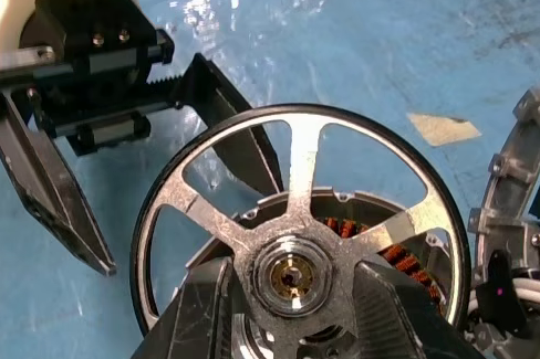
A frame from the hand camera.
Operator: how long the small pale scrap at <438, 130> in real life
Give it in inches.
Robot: 1.1 in
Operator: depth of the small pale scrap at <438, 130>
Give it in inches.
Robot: 8.4 in
